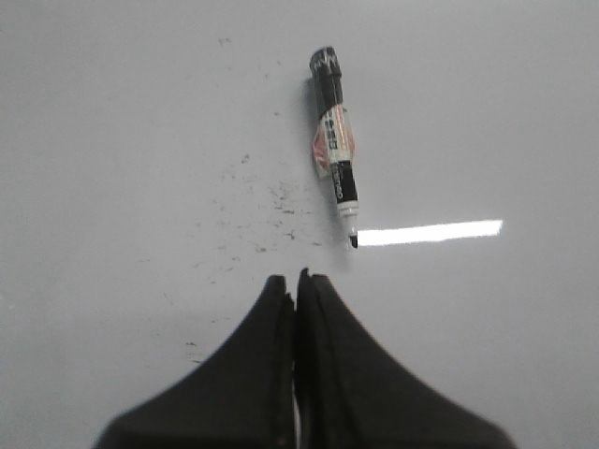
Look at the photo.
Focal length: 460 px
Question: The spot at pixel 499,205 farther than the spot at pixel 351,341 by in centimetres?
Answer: ~24.5 cm.

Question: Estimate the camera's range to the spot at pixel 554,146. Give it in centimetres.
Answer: ~33.1 cm.

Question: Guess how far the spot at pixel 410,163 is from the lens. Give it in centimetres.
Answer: ~33.5 cm.

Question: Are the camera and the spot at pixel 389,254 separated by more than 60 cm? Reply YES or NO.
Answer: NO.

